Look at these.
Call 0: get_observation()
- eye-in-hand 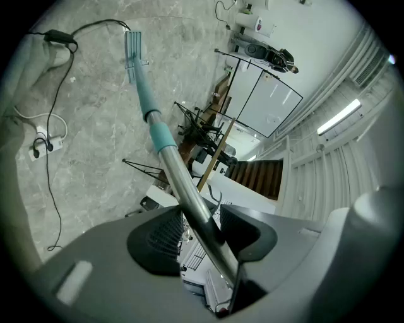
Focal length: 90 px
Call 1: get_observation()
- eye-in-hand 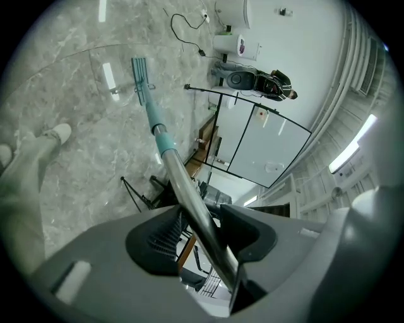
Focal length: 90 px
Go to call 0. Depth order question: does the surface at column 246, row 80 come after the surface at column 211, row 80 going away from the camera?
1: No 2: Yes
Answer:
2: Yes
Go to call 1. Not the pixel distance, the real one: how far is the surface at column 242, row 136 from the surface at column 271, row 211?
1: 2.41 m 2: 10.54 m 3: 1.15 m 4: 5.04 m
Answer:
1: 2.41 m
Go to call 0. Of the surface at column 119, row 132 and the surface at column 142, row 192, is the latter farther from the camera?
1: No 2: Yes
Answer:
2: Yes
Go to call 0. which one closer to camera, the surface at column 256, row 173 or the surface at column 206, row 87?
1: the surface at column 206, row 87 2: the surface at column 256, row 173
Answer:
1: the surface at column 206, row 87
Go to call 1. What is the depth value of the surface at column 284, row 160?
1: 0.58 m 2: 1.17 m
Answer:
2: 1.17 m
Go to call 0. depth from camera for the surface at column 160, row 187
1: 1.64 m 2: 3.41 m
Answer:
1: 1.64 m
